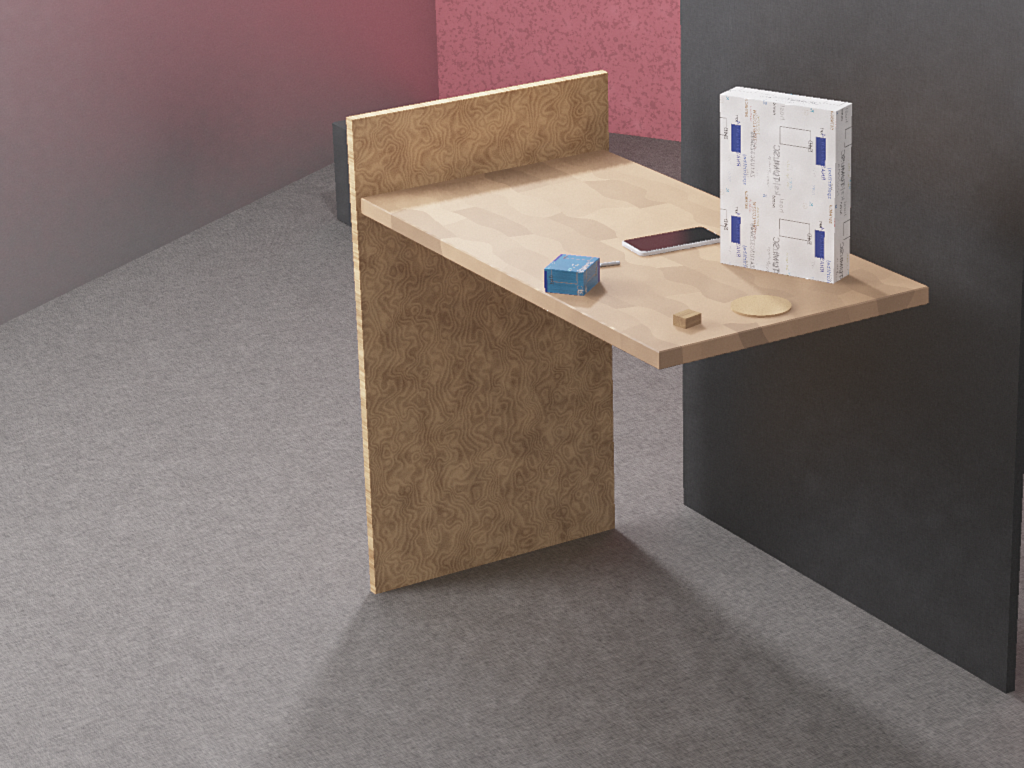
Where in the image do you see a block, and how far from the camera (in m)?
[687, 319], 4.293 m

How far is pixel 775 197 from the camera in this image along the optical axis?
14.710 feet

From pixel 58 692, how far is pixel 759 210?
1507 mm

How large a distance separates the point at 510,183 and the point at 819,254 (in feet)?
2.51

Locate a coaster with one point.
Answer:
(760, 306)

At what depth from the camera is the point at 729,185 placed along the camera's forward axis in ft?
14.85

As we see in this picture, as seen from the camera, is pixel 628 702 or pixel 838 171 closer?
pixel 838 171

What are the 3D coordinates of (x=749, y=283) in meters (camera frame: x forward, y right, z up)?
(4.486, 0.381, 0.161)

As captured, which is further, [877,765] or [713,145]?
[713,145]

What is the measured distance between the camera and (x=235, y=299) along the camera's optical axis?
22.443 feet

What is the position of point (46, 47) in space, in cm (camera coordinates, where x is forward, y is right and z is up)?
(670.5, -111.7, 80.7)

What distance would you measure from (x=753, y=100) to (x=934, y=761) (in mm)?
1125

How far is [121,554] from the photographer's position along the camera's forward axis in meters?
5.45

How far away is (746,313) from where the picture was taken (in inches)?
170.97

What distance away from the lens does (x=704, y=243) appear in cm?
466.9

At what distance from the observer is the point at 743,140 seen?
448.4cm

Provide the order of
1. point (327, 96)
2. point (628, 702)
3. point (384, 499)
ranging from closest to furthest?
point (628, 702) → point (384, 499) → point (327, 96)

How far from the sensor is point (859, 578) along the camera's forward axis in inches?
201.54

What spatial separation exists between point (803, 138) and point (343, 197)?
3069 millimetres
